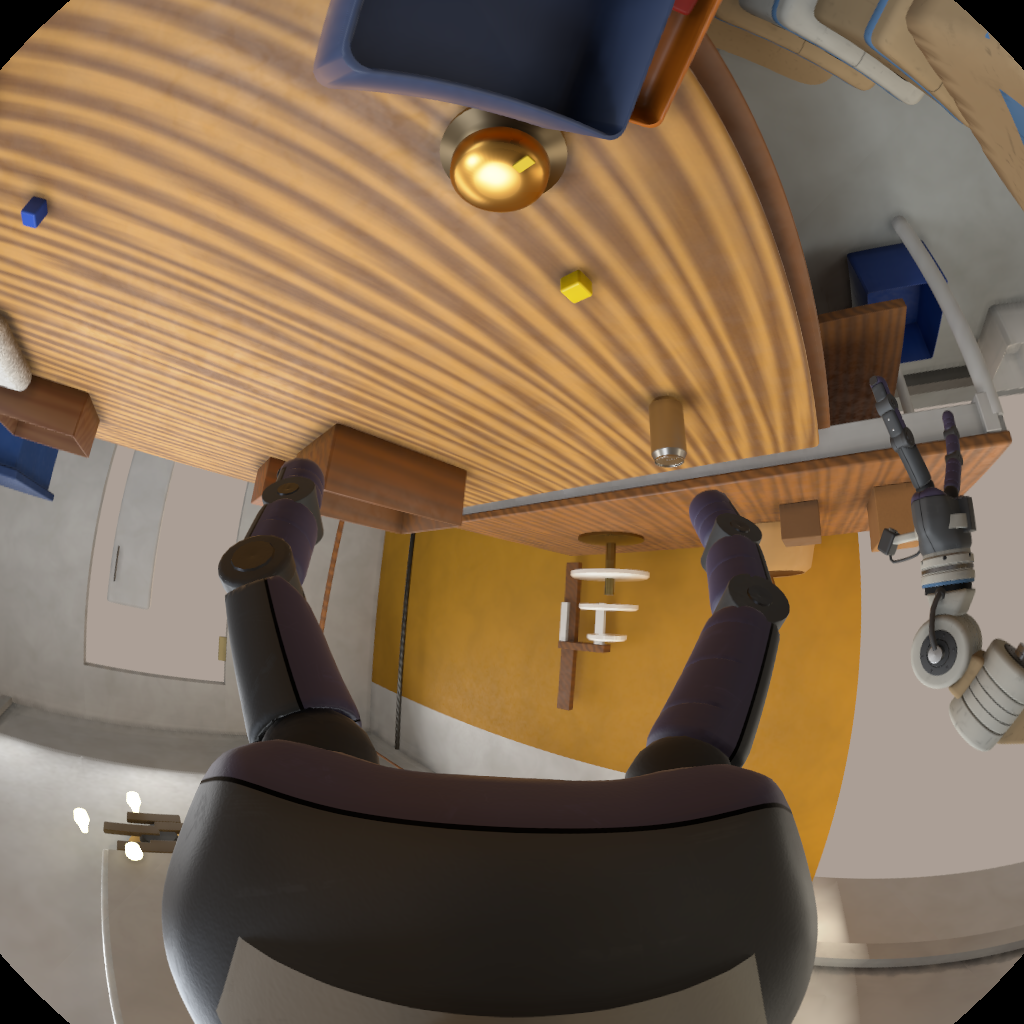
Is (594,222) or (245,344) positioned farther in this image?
(245,344)

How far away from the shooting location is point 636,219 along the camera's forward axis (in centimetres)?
36.0

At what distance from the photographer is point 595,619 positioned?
2.444 m

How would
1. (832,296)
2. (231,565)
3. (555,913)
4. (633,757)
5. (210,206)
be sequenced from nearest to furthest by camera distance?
(555,913), (231,565), (210,206), (832,296), (633,757)

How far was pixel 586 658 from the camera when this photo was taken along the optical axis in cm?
261.4

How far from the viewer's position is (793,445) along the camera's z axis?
85.1 centimetres

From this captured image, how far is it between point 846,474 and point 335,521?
15.040 feet

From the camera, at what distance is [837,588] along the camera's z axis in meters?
1.634

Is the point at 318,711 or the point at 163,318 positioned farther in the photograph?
the point at 163,318

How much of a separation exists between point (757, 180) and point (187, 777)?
13.364 ft

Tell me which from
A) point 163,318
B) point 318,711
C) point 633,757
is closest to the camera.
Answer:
point 318,711

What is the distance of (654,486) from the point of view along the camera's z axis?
1.274m

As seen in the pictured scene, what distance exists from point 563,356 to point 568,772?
2.787m

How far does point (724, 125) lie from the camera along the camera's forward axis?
24.4 cm

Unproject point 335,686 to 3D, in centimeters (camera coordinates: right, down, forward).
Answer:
(-3.0, 3.0, 6.1)

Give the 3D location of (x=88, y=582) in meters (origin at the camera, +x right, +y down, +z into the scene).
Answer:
(-3.940, 0.656, 2.277)

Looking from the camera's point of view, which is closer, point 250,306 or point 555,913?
point 555,913

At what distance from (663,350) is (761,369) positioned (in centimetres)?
19.2

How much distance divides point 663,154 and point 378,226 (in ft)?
1.082

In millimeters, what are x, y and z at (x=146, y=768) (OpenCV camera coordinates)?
(-2844, 1996, 1790)

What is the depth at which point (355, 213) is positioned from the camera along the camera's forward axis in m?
0.364

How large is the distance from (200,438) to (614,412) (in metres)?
1.272

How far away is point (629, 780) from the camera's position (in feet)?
0.147
